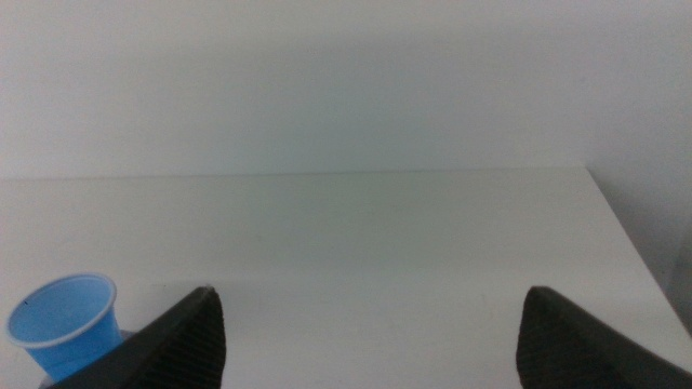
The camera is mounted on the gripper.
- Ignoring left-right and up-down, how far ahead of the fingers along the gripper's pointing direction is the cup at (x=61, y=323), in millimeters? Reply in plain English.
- Projected onto the approach axis, the distance from the fingertips to the cup at (x=61, y=323) comes to 214 millimeters.
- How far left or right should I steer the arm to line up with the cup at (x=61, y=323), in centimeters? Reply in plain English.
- The lateral move that lines the hand up with the cup at (x=61, y=323) is 22.3 centimeters left.
